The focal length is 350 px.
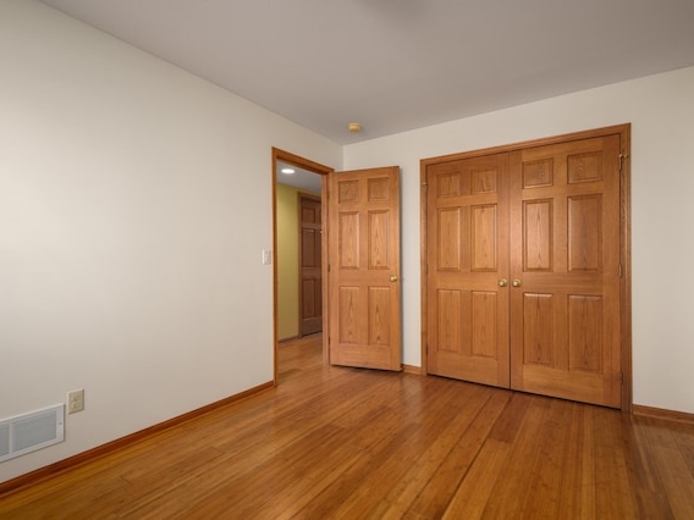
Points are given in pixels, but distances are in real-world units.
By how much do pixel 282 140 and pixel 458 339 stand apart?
249 centimetres

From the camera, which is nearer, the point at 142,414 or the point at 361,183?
the point at 142,414

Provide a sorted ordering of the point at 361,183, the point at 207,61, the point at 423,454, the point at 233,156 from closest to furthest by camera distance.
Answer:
the point at 423,454, the point at 207,61, the point at 233,156, the point at 361,183

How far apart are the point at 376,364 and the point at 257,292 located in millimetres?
1445

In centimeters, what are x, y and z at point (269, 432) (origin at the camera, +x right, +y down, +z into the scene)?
(-51, 114, 231)

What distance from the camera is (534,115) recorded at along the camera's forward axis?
2.90 metres

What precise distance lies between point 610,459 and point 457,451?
0.83 metres

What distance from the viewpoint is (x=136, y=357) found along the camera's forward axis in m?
2.24

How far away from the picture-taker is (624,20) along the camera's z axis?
191 centimetres

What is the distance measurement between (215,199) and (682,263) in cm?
338

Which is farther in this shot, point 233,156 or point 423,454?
point 233,156

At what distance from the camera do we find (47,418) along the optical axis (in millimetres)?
1880

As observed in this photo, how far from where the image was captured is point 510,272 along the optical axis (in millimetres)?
2969

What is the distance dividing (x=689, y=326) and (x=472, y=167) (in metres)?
1.96

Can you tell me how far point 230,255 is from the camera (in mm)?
2831

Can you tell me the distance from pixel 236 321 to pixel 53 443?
4.15 feet

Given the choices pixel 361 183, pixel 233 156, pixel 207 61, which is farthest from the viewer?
pixel 361 183

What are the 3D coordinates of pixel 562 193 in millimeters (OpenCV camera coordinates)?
(1717, -529, 2725)

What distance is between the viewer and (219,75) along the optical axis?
8.47 ft

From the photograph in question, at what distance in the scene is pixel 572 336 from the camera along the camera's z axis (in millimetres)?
2701

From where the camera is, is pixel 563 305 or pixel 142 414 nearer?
pixel 142 414

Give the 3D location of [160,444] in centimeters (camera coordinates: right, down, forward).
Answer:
(-114, 114, 219)

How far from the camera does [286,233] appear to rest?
5377mm
